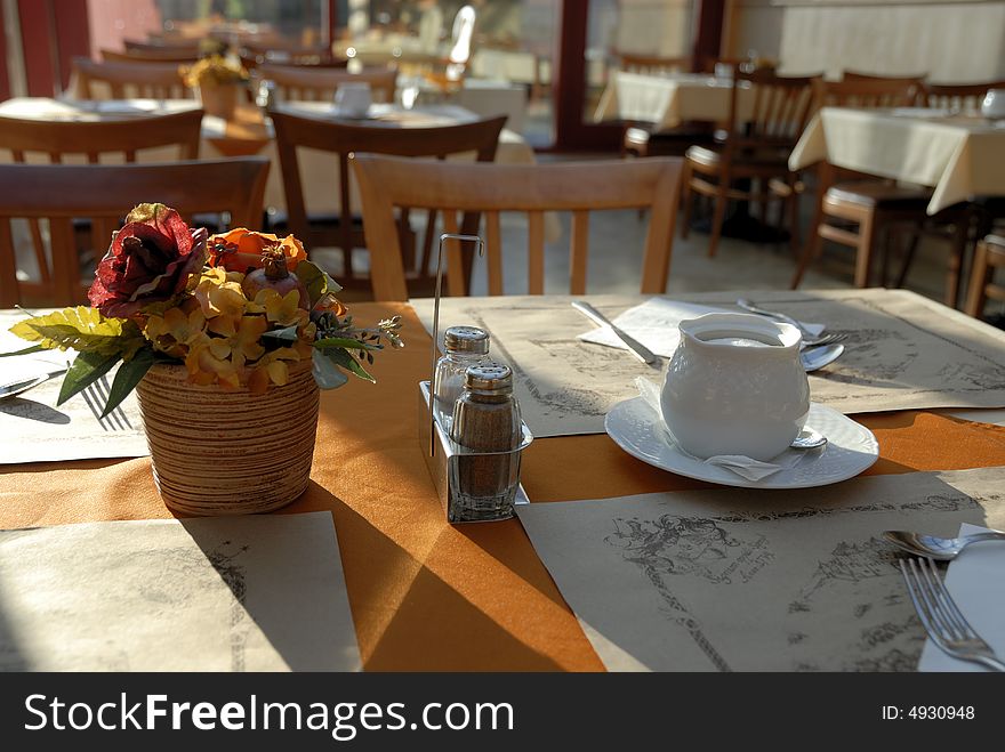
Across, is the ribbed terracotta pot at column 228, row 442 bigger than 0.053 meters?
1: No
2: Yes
2
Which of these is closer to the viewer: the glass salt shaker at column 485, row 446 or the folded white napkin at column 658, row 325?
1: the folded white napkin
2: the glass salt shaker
2
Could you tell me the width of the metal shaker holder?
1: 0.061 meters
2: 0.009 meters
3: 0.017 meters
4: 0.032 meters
1
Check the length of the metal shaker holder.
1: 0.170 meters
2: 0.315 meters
1
